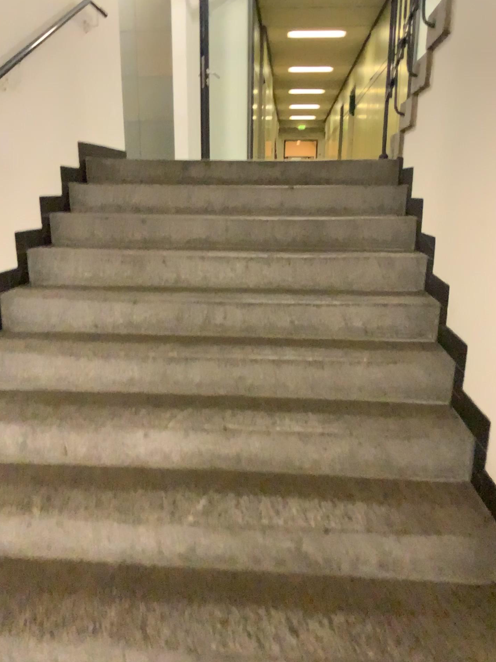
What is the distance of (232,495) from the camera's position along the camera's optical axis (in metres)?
1.78

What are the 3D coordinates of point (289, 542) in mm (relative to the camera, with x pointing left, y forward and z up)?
(-123, 1641, -628)

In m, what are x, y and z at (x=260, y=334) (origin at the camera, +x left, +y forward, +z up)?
(-0.05, 2.36, -0.01)

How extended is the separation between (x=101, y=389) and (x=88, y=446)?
0.27m

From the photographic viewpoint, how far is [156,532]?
166 cm

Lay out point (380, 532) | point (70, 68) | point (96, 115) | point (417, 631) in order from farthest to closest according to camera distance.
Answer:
point (96, 115)
point (70, 68)
point (380, 532)
point (417, 631)

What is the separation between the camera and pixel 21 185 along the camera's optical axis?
2.62 m

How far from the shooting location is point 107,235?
2.94m

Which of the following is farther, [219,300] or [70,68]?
[70,68]

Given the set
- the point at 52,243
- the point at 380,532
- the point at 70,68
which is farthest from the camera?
the point at 70,68

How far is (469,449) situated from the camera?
1.87 m

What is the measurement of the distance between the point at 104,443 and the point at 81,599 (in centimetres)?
51

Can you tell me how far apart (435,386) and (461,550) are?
0.65 metres

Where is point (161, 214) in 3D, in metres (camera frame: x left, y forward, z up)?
(0.47, 2.98, 0.63)

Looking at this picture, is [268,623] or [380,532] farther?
[380,532]

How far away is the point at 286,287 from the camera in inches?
104

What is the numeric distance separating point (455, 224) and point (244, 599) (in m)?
1.53

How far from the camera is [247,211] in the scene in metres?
3.03

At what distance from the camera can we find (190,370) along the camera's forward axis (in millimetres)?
2157

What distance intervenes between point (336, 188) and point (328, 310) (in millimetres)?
1083

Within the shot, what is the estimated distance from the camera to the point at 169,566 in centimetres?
168

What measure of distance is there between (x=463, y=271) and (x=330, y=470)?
0.88 m
